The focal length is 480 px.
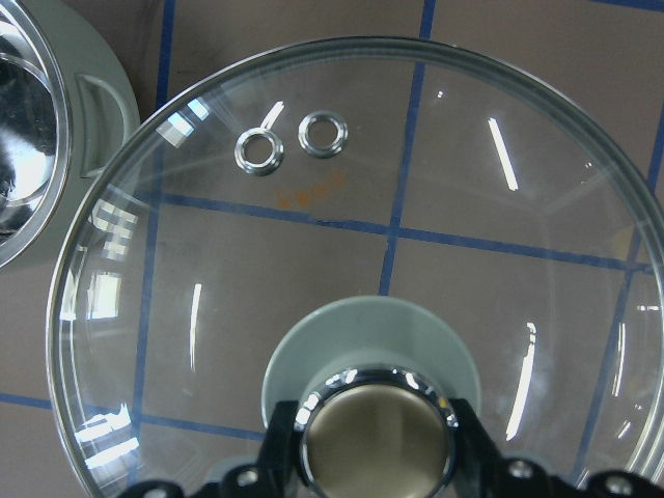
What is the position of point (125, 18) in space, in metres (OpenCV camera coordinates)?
(-0.197, -0.211, 0.441)

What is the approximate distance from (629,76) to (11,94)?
21.82 inches

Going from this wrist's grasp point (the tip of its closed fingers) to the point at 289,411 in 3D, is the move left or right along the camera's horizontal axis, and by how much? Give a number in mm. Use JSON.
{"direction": "left", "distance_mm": 25}

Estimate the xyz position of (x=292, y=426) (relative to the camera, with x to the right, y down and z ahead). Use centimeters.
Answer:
(-1.3, 5.2, 13.7)

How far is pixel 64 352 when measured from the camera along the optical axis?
18.5cm

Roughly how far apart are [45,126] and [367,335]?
0.41m

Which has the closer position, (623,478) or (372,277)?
(623,478)

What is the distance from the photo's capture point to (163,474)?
21.2 cm

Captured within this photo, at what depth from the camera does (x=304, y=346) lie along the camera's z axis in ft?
0.47

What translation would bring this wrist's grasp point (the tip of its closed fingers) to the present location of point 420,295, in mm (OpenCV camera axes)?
(67, -14, 292)

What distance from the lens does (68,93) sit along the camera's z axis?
32.4 cm

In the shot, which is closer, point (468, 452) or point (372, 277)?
point (468, 452)

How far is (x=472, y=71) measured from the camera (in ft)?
0.51

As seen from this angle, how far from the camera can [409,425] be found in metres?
0.12

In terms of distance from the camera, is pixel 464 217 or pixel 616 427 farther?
pixel 464 217

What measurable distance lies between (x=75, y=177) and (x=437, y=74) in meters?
0.28

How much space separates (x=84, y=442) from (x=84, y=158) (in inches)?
8.68

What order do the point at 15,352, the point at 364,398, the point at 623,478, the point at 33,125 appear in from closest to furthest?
the point at 623,478 < the point at 364,398 < the point at 33,125 < the point at 15,352

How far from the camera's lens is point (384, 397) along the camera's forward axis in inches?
4.84

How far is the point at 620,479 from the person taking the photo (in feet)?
0.33

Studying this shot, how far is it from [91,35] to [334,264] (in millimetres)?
269

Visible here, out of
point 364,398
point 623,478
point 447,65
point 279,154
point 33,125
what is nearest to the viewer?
point 623,478

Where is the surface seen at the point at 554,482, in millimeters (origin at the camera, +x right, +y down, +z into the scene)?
(49, 54, 109)

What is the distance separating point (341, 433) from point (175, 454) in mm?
124

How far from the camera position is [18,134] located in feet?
1.39

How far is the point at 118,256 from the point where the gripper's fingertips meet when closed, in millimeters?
115

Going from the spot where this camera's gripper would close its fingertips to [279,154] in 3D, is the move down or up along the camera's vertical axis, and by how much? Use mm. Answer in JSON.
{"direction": "up", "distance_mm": 96}
